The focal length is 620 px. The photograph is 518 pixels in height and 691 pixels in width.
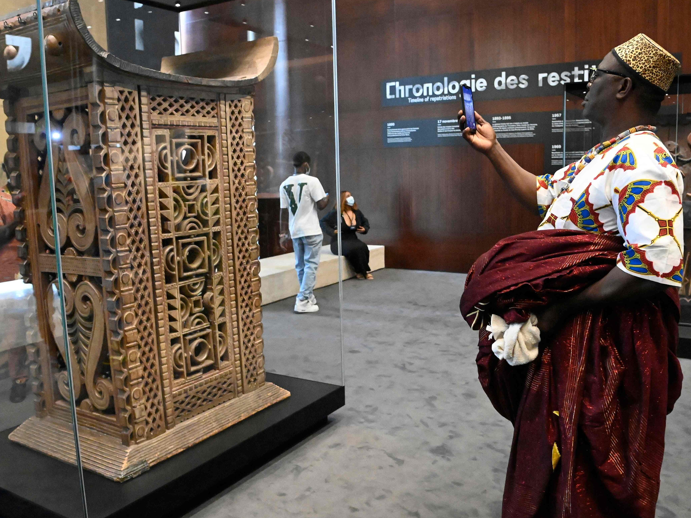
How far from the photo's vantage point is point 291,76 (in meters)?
3.25

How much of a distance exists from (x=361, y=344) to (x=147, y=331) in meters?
2.66

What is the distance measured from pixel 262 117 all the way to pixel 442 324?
3.06 meters

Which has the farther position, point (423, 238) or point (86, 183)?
point (423, 238)

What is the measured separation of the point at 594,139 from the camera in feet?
17.8

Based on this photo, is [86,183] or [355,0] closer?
[86,183]

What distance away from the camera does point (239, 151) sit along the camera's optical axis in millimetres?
2948

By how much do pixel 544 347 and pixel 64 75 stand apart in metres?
1.83

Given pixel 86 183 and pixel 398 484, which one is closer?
pixel 86 183

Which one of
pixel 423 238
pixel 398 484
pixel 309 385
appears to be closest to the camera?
pixel 398 484

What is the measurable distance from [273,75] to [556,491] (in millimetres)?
2358

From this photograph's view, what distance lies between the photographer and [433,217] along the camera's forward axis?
318 inches

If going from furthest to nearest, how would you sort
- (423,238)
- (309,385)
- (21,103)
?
(423,238), (309,385), (21,103)

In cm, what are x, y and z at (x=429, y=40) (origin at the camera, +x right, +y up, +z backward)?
(106, 276, -782)

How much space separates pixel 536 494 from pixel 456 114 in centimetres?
677

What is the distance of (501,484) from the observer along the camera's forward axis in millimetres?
2729

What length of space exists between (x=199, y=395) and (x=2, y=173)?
1227mm

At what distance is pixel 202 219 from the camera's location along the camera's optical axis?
280 cm

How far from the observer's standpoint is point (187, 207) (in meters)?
2.73

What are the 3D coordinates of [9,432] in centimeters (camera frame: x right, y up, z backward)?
(-140, -72, -256)

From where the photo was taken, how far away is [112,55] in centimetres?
228

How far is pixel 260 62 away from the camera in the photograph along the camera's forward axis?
3.05m

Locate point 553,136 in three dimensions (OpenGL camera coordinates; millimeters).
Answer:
(2372, 1398, -7079)
